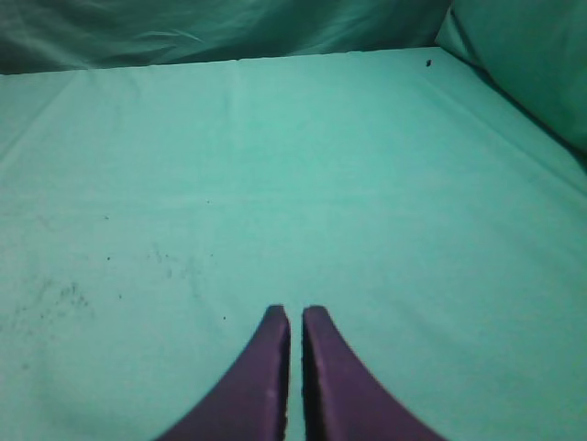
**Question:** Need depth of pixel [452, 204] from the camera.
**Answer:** 14.8 in.

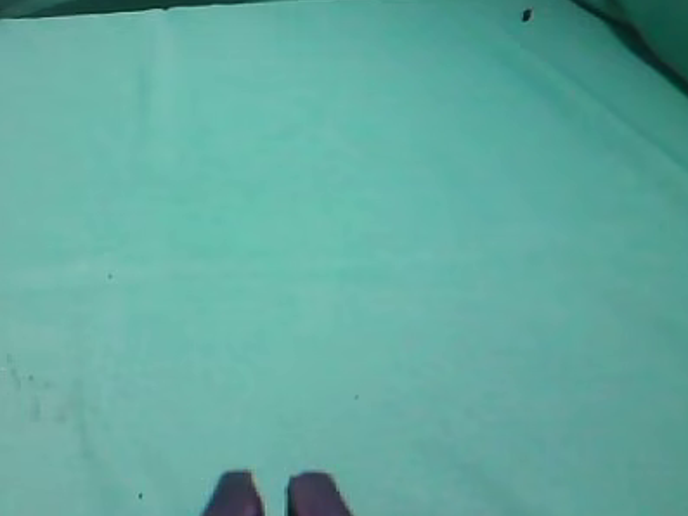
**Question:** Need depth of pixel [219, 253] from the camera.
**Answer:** 16.0 in.

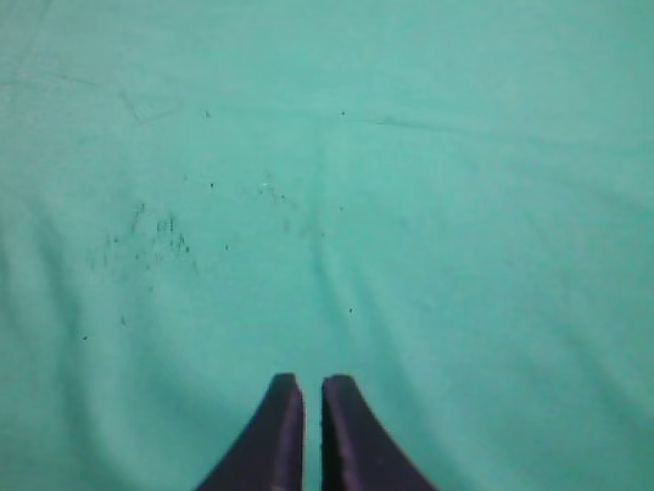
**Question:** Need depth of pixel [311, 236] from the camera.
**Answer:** 13.4 in.

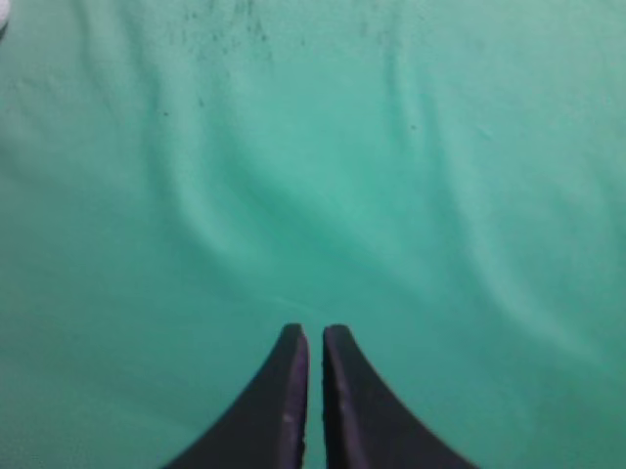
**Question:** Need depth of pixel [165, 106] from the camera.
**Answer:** 10.8 in.

